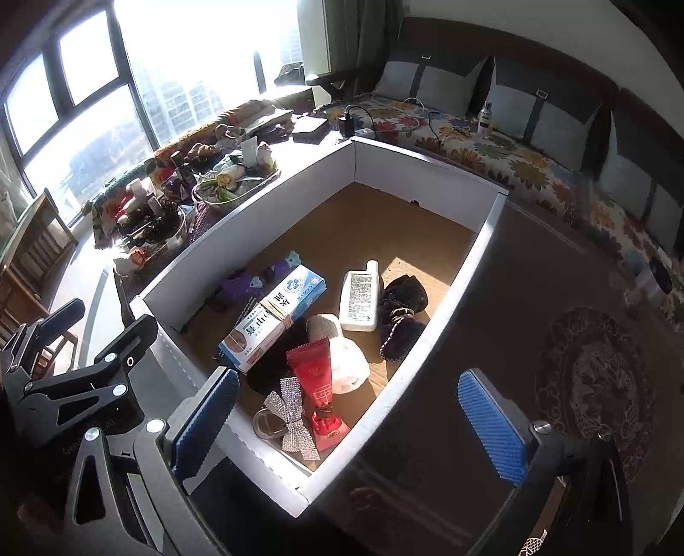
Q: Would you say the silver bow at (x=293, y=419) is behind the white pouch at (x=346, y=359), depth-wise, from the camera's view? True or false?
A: False
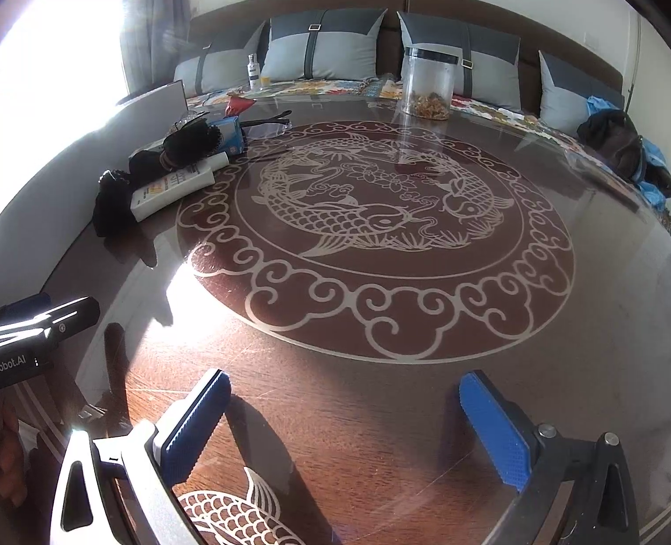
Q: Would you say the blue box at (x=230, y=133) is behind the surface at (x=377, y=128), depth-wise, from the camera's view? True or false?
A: False
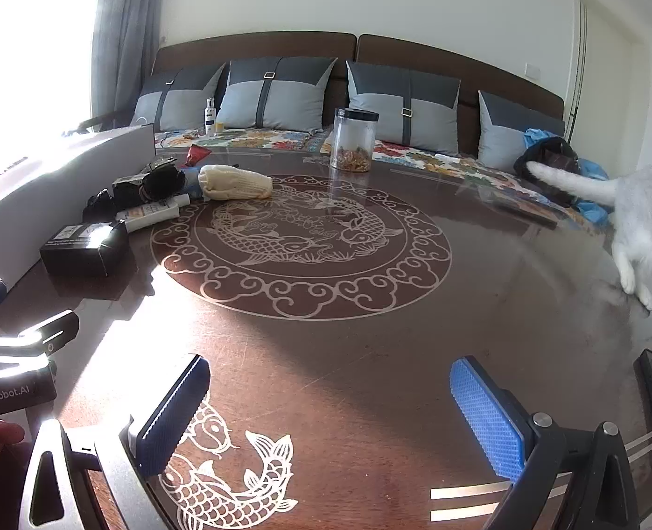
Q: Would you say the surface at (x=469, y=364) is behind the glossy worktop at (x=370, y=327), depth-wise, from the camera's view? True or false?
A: False
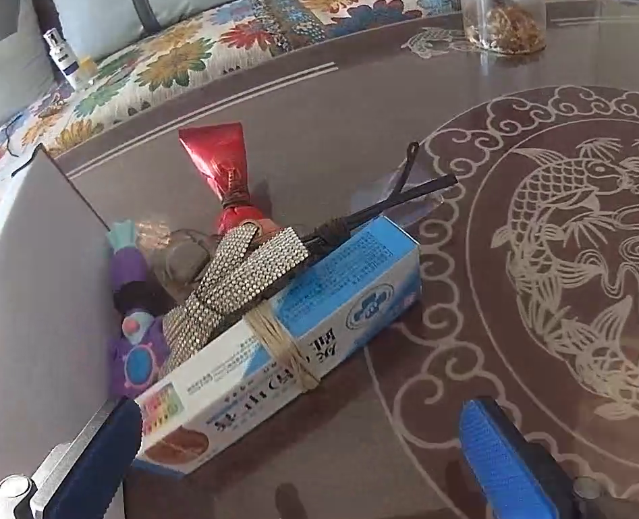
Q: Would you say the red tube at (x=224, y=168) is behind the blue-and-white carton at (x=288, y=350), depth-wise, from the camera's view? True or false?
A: True
